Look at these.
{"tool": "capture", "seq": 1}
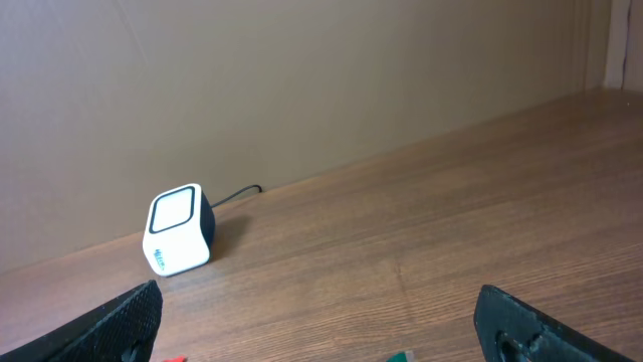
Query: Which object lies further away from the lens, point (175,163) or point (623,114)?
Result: point (175,163)
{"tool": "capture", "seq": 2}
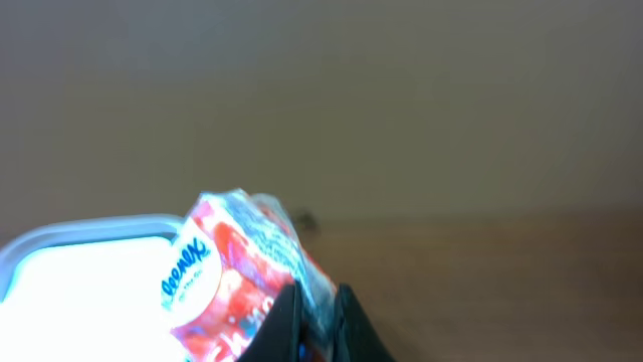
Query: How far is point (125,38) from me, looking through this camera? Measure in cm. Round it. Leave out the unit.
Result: 18
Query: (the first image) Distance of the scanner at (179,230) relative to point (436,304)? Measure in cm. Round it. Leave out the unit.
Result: 35
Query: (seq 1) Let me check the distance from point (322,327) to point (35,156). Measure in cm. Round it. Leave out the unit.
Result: 61
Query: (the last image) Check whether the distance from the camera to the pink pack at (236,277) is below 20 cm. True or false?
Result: True
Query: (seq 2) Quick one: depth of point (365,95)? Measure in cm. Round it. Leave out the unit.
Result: 22
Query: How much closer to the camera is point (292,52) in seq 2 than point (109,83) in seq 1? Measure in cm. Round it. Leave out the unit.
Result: 34
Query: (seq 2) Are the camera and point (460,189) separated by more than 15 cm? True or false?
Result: True
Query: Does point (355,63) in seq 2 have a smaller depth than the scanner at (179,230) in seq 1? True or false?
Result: True
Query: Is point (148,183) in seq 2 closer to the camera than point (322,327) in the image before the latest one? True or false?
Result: True
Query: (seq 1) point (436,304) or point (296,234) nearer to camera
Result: point (436,304)
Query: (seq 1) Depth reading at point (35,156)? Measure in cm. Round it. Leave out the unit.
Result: 59
